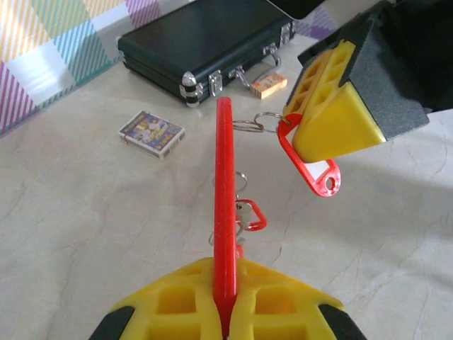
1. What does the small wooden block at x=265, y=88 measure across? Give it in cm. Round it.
approx. 3 centimeters
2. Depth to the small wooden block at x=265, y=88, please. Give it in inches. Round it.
approx. 18 inches
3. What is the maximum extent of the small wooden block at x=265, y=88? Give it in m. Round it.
approx. 0.06 meters
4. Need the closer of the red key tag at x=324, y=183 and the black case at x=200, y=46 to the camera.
the red key tag
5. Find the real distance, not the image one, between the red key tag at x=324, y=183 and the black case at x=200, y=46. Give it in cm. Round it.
approx. 40 centimeters
